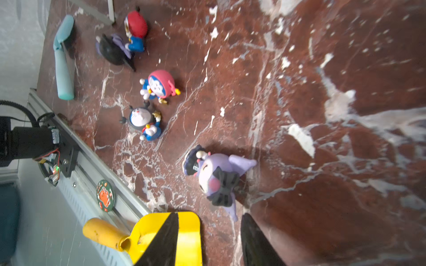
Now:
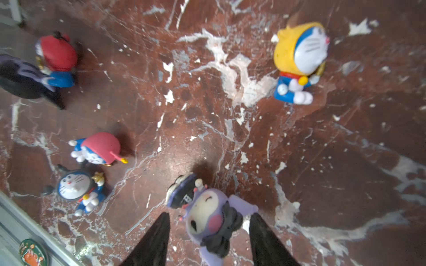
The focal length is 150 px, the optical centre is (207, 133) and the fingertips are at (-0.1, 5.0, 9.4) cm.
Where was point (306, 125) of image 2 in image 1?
[351, 9]
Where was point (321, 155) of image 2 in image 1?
[375, 33]
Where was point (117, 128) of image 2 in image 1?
[172, 73]
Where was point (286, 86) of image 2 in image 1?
out of view
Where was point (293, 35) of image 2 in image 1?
out of view
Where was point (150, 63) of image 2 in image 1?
[199, 13]
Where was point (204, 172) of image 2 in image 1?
[246, 88]
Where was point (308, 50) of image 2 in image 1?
out of view
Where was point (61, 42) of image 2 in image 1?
[139, 14]
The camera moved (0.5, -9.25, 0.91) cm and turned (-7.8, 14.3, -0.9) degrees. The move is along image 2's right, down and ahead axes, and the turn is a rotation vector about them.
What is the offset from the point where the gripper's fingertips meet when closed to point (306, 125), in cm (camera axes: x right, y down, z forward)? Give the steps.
In image 1: (351, 9)
Lens distortion: small
With the camera's turn undone = (351, 9) rotated by (7.8, -14.3, 0.9) degrees = (305, 1)
Shift in y = 1 − 125 = -124 px
Pixels from centre = 1 − 133 = -132 px
Depth = (focal length × move down − pixels from centre × move ahead) ÷ shift = (150 × (-9.25) − (-132) × 0.91) ÷ (-124) = (-1387.5 − (-120.12)) ÷ (-124) = -1267.38 ÷ (-124) = 10.2 cm
Right of the camera = (x − centre x) × depth ÷ focal length = (306 − 207) × 10.2 ÷ 150 = 6.7 cm
Down from the camera = (y − centre y) × depth ÷ focal length = (125 − 133) × 10.2 ÷ 150 = -0.5 cm
Offset = (right, down, depth) − fingertips = (6.7, -0.5, 10.2) − (-0.1, 5.0, 9.4) = (6.8, -5.5, 0.8) cm
Between the fingers? no
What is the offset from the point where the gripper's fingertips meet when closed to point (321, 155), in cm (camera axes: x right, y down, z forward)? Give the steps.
In image 1: (375, 33)
Lens distortion: small
With the camera's turn undone = (375, 33) rotated by (7.8, -14.3, 0.9) degrees = (320, 29)
Shift in y = 29 − 155 = -126 px
Pixels from centre = 29 − 133 = -104 px
Depth = (focal length × move down − pixels from centre × move ahead) ÷ shift = (150 × (-9.25) − (-104) × 0.91) ÷ (-126) = (-1387.5 − (-94.64)) ÷ (-126) = -1292.86 ÷ (-126) = 10.3 cm
Right of the camera = (x − centre x) × depth ÷ focal length = (321 − 207) × 10.3 ÷ 150 = 7.8 cm
Down from the camera = (y − centre y) × depth ÷ focal length = (155 − 133) × 10.3 ÷ 150 = 1.5 cm
Offset = (right, down, depth) − fingertips = (7.8, 1.5, 10.3) − (-0.1, 5.0, 9.4) = (7.9, -3.5, 0.9) cm
Between the fingers? no
